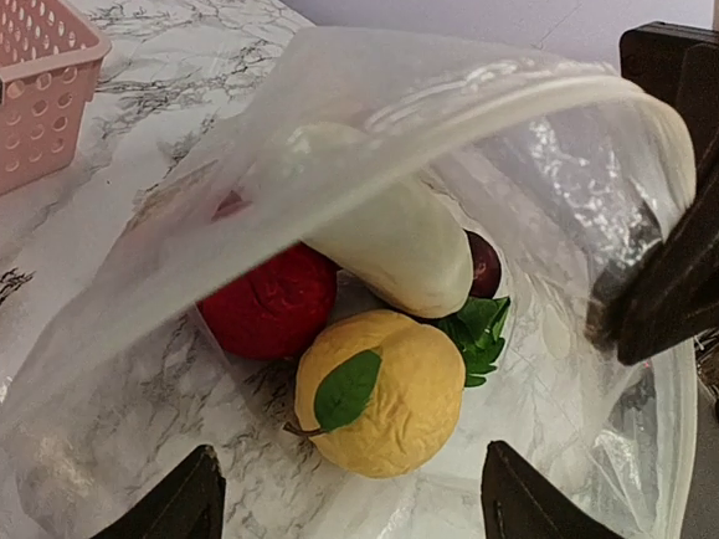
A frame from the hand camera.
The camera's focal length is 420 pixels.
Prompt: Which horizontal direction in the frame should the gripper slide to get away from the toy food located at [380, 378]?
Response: left

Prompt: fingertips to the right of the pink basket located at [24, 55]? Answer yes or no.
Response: yes

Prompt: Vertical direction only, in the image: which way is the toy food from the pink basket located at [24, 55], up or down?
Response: down

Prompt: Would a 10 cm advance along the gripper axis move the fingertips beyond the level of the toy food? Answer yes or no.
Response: yes

